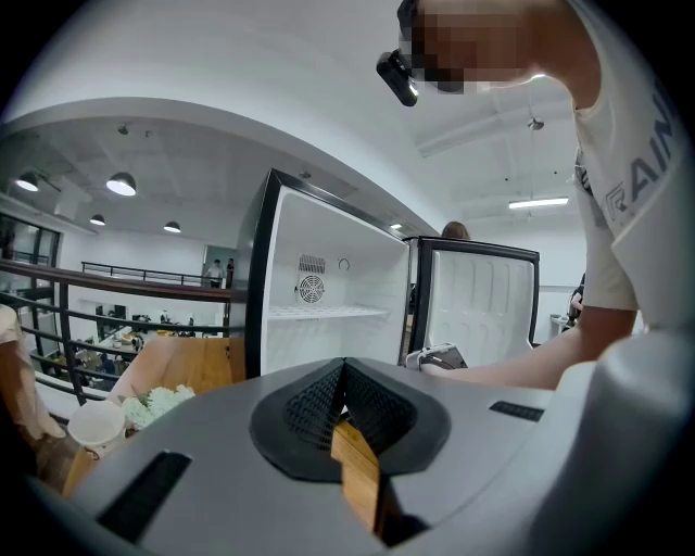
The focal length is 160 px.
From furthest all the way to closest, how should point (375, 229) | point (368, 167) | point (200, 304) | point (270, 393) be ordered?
1. point (200, 304)
2. point (368, 167)
3. point (375, 229)
4. point (270, 393)

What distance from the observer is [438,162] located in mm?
2410

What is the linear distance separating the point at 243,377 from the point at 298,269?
1.032 ft

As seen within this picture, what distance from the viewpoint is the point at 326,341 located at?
52.4 cm

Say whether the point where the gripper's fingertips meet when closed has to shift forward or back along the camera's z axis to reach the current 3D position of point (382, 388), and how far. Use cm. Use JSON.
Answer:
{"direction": "back", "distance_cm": 3.9}

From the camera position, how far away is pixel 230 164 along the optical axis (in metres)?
2.169

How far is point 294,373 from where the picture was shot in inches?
3.30

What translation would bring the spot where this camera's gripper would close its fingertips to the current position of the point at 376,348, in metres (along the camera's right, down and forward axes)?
(0.097, 0.168, 0.374)

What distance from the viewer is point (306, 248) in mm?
462

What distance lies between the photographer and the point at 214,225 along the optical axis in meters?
3.698

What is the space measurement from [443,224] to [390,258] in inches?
133.38

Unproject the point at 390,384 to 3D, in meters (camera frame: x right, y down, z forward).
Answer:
(0.023, 0.052, 0.070)

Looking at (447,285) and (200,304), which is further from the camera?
(200,304)

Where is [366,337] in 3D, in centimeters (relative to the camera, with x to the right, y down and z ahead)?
(7.9, 19.7, 51.8)

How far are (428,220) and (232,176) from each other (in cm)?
364.0

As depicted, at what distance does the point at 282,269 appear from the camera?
16.81 inches

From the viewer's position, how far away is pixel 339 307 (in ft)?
1.494

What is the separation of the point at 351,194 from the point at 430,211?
161.0cm

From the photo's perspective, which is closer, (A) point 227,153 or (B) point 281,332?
(B) point 281,332

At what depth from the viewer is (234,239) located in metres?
4.165

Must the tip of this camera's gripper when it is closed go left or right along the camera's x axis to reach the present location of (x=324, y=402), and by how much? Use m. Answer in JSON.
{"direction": "left", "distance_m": 0.018}

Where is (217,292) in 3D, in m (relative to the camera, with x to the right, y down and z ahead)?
(-0.713, 0.088, 0.808)

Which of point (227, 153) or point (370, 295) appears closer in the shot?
point (370, 295)

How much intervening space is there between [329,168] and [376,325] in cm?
149.9

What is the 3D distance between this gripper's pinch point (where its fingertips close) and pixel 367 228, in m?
0.283

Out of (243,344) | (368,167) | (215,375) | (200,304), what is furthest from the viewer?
(200,304)

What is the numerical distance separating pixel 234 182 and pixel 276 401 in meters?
3.896
